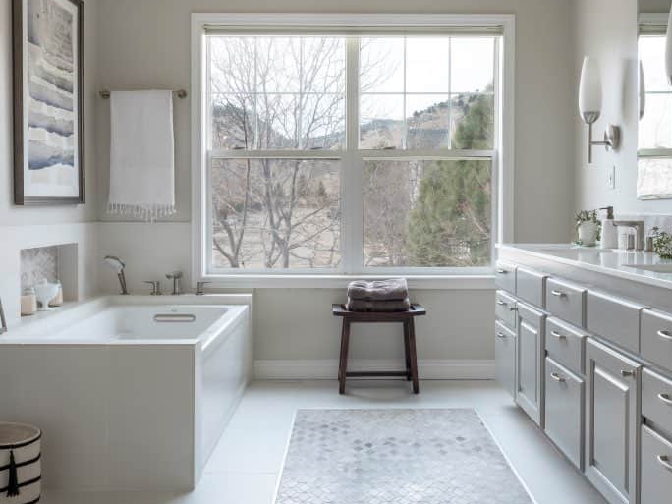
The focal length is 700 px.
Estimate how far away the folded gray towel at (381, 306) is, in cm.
394.9
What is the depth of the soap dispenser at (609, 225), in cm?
327.7
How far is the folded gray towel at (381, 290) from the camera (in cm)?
396.9
